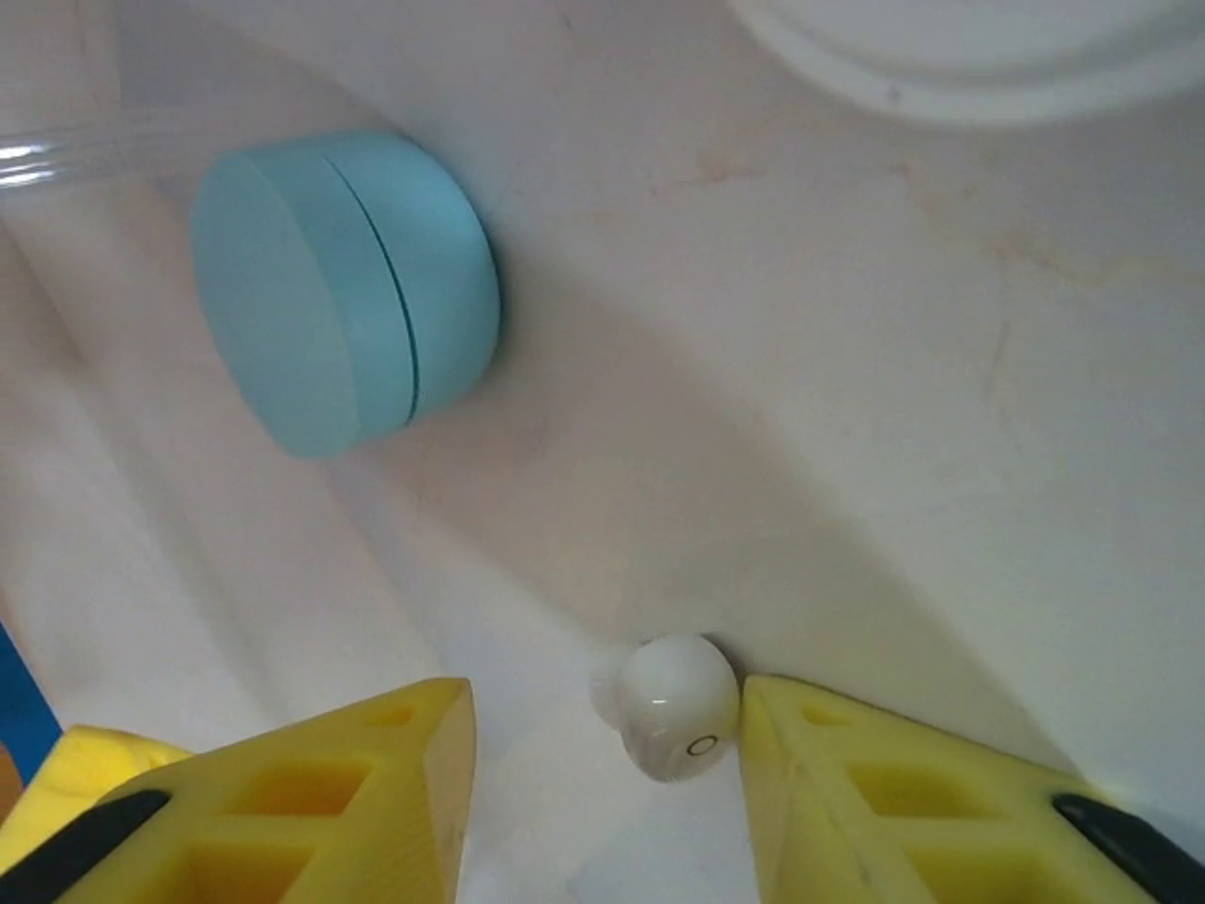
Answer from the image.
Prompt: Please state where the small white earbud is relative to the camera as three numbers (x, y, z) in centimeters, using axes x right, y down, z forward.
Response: (0.9, 3.1, 9.0)

